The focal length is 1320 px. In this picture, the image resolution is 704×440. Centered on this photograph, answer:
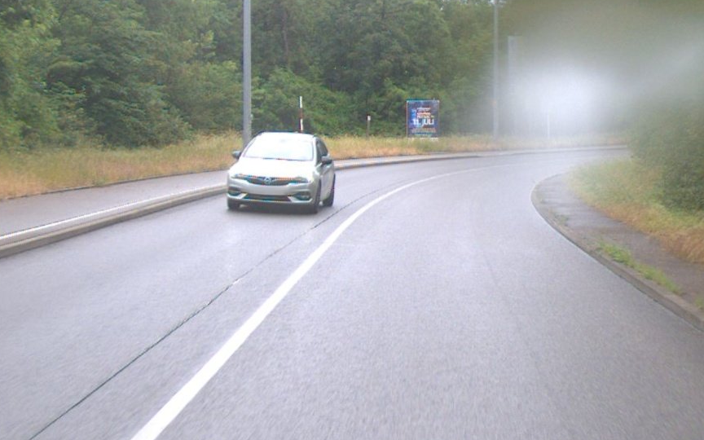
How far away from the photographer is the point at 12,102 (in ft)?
103

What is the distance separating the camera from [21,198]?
25576 millimetres

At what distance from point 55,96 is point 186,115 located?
11.8 meters

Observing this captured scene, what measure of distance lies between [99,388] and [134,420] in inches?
39.9

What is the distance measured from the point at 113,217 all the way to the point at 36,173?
7.39m

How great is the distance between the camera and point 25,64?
3811 cm

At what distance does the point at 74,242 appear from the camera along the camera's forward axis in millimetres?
17858

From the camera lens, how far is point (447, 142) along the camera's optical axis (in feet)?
250

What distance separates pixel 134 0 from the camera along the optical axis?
43.4 metres

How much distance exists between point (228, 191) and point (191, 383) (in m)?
22.8

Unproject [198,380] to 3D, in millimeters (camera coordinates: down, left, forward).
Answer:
(974, 978, 8643)

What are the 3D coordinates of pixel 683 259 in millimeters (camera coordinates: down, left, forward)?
(502, -4334, 16980)

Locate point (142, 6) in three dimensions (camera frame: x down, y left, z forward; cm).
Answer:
(-775, 796, 5076)

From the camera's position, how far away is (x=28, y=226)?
18770mm

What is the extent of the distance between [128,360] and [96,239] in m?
9.25

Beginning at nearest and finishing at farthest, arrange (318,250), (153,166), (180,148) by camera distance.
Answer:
(318,250) < (153,166) < (180,148)

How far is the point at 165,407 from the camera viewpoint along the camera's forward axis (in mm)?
7744

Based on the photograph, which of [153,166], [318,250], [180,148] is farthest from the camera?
[180,148]

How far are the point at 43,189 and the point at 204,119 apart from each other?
2546 cm

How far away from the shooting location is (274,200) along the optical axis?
84.4 ft

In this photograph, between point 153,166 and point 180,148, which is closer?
point 153,166

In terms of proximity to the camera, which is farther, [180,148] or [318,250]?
[180,148]
